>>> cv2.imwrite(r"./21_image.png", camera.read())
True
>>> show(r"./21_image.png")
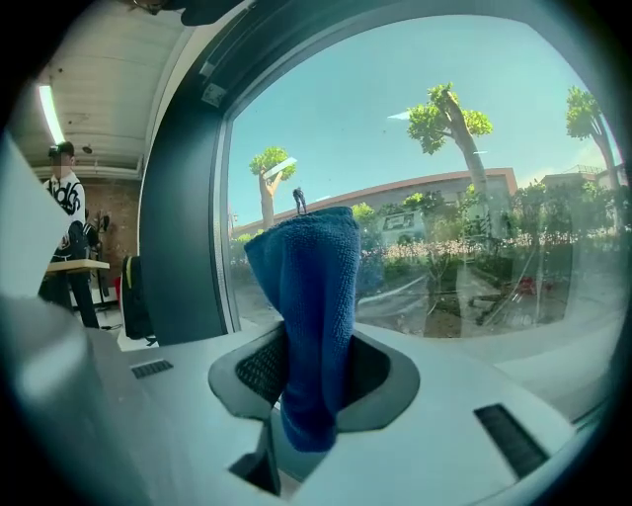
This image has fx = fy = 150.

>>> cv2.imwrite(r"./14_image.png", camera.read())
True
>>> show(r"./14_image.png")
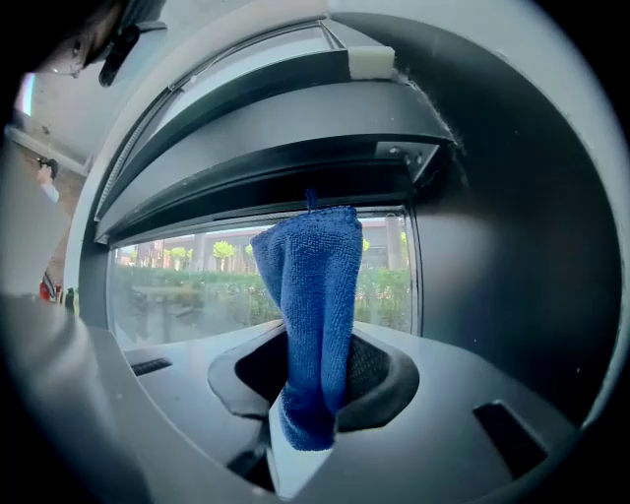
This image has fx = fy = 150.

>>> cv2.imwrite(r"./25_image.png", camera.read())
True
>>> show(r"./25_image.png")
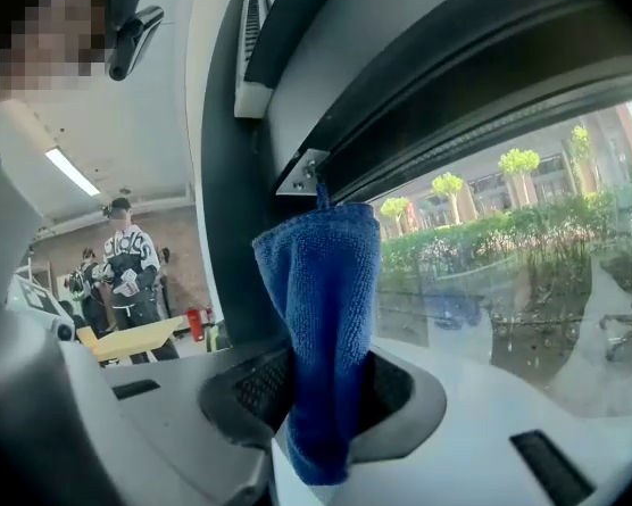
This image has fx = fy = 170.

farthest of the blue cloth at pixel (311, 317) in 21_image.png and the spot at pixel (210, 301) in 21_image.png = The spot at pixel (210, 301) in 21_image.png.
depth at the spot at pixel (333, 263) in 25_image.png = 3.2 inches.
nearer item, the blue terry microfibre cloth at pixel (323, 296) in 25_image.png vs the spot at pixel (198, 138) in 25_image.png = The blue terry microfibre cloth at pixel (323, 296) in 25_image.png.
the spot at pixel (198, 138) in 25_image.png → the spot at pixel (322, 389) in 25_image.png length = 103.5 inches.
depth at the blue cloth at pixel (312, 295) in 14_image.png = 3.1 inches.
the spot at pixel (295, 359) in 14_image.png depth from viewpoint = 3.0 inches.
